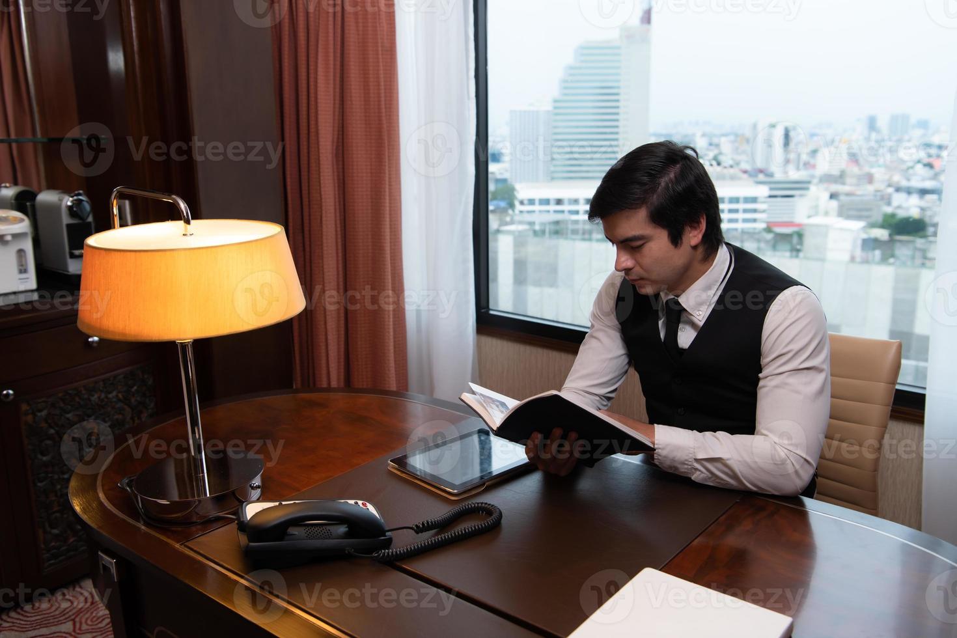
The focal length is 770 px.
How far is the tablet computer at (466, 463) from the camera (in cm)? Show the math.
Edge pixels: (388, 462), (529, 465)
True size ≈ 27.6 cm
Size in the image = √((529 - 388)² + (465 - 462)²) = 141 px
Distance from the camera = focal length × true size / size in the image = 770 × 27.6 / 141 = 150.7 cm
